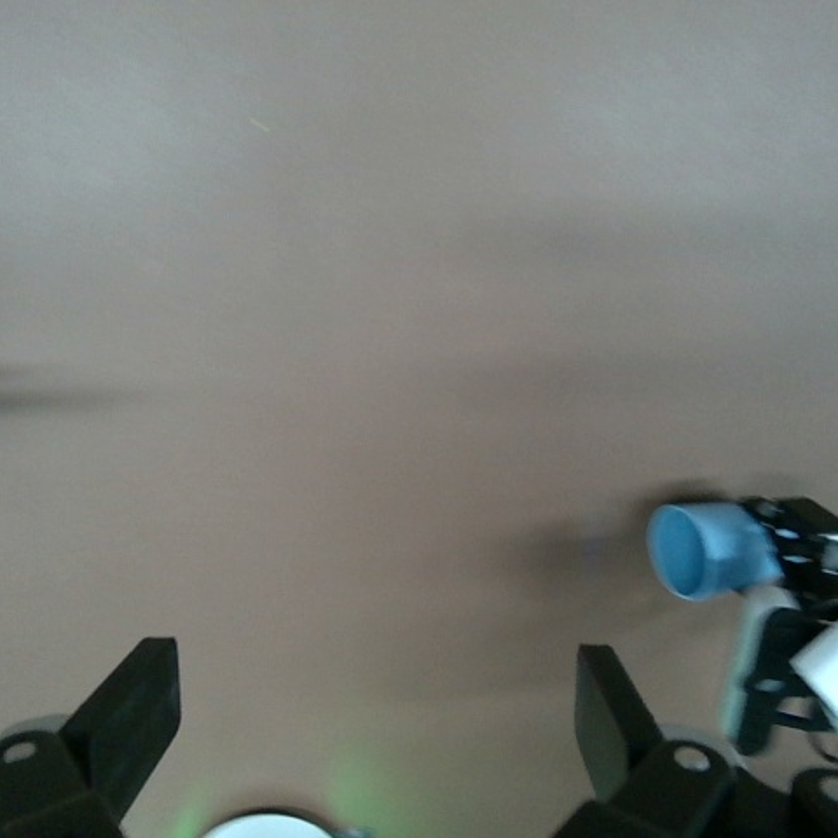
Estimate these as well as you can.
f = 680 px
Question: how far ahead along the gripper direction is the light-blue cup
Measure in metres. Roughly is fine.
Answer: 0.34 metres

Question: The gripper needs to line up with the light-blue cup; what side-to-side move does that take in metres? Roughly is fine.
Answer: Right 0.23 metres

